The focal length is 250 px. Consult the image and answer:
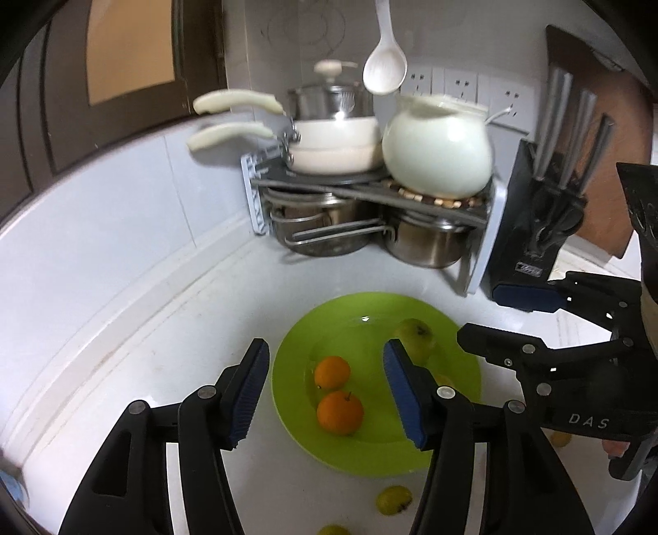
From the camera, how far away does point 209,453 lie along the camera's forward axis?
50 mm

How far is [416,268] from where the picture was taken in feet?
1.282

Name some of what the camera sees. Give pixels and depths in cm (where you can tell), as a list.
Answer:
- corner pot rack (370, 194): 31.3 cm
- white pot (437, 152): 23.6 cm
- cream pan (333, 141): 32.0 cm
- small yellow-green fruit (394, 498)

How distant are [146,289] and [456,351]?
42.7 cm

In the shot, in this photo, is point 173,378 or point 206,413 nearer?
point 206,413

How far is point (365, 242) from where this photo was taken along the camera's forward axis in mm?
436

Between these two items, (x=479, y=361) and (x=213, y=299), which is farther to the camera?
(x=213, y=299)

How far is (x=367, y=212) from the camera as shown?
389 mm

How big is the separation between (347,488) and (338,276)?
0.289m

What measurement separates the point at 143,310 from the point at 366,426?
34.6 centimetres

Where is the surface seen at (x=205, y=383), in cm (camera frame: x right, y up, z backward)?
(-13.9, -11.9, -24.9)

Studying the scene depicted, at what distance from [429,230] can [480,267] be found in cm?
9.4

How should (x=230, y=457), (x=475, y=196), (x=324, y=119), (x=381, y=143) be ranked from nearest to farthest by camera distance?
1. (x=230, y=457)
2. (x=475, y=196)
3. (x=324, y=119)
4. (x=381, y=143)

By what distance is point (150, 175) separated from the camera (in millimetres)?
274

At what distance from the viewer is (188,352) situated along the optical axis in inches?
11.14

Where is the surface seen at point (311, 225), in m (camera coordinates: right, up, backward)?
(-0.022, 0.079, -0.366)

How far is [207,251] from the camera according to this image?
39.7 centimetres

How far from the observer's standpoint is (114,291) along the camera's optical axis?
0.272 m
